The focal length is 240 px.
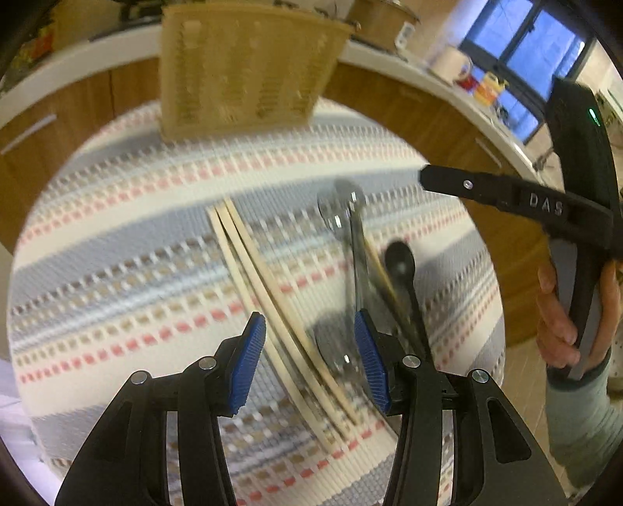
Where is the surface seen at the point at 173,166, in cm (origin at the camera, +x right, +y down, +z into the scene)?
(-12.8, -8.6, 18.5)

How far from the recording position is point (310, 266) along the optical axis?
18.4cm

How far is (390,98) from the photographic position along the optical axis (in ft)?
1.94

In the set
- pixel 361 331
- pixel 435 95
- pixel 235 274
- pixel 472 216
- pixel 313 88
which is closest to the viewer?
pixel 361 331

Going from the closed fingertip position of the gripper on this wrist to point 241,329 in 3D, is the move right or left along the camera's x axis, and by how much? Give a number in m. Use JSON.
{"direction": "left", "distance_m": 0.045}

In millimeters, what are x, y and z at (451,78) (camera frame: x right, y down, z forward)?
(755, -967, 845)

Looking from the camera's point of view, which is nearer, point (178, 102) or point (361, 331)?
point (361, 331)

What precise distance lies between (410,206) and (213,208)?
0.22m

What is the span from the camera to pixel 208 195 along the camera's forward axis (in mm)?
183

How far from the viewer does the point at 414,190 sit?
0.29m

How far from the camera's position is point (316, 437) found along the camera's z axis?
0.12m

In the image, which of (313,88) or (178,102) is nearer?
(178,102)

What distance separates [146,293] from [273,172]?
0.512 feet

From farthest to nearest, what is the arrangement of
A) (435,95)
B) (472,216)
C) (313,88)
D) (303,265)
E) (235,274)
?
(472,216) → (435,95) → (313,88) → (303,265) → (235,274)

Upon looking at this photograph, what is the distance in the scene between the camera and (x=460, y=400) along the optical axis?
59 mm

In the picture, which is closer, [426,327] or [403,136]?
[426,327]

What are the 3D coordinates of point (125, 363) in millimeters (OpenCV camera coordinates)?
(-118, 66, 107)

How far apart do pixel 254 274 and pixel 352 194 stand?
13.6 cm

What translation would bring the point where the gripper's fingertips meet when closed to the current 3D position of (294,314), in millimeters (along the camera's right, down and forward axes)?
(-11, 4, 32)

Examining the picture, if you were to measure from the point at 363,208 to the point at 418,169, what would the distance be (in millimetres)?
168

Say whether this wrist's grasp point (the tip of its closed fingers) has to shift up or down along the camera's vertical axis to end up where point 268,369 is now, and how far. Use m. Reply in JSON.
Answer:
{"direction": "down", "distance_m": 0.036}

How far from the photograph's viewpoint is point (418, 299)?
206 millimetres

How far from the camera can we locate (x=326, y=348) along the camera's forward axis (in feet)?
0.52

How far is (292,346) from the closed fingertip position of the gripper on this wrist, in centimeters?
3.3

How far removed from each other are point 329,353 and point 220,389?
103 mm

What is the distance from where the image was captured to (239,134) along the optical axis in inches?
9.09

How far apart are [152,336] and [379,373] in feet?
0.44
